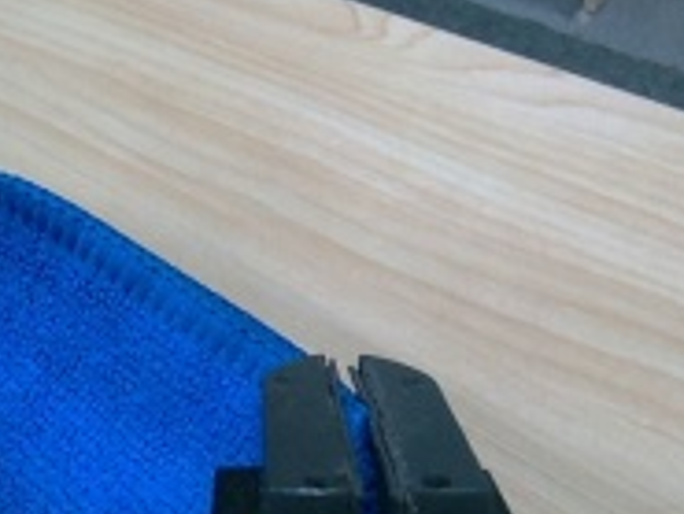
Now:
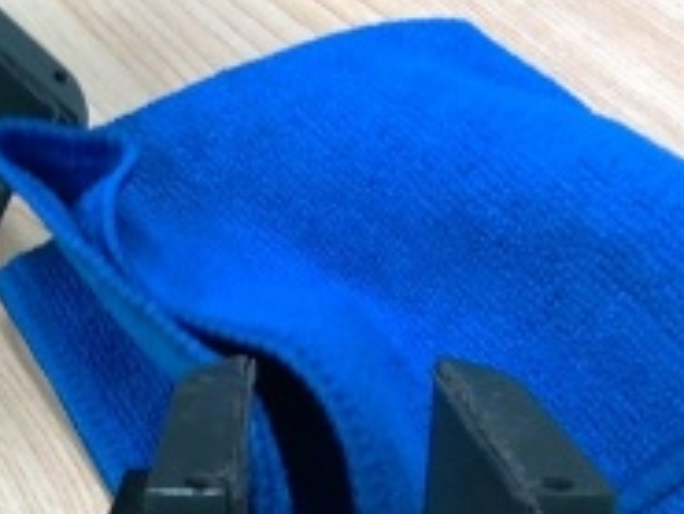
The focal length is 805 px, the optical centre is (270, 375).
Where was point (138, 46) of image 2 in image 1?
out of view
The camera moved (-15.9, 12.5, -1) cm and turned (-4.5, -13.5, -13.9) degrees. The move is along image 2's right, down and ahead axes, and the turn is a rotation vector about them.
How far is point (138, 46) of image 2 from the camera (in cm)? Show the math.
In image 1: out of view, so can't triangulate
Depth by eye ≈ 26.4 cm
